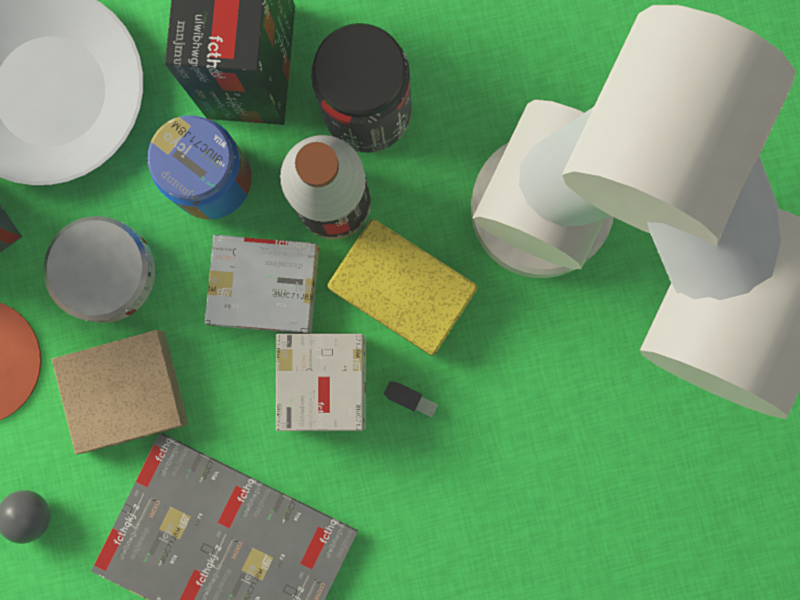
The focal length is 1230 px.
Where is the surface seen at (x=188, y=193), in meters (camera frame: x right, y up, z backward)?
(-0.160, 0.081, -0.932)

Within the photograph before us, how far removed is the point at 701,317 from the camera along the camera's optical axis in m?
0.653

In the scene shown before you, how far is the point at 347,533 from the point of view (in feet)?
3.254

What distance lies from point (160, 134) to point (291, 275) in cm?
15.3

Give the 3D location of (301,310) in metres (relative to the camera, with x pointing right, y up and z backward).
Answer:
(-0.079, -0.008, -0.991)

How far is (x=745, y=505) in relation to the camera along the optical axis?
100.0 cm

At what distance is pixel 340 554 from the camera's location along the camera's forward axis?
3.250 feet

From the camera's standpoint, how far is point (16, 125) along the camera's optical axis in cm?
103.4

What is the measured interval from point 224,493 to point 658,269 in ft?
1.310

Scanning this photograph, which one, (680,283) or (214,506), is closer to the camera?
(680,283)

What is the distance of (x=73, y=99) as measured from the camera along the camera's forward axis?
103.4 centimetres

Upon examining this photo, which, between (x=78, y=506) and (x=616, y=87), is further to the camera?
(x=78, y=506)

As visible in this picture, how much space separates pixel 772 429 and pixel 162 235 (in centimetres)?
52.7

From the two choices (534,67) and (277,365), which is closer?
(277,365)

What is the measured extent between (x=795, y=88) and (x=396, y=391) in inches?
16.42

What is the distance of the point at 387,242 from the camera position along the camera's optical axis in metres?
0.989

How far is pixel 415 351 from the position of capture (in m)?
1.016

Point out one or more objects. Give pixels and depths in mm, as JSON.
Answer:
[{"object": "can", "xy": [99, 269], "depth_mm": 991}, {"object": "sponge", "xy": [402, 287], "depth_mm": 985}]
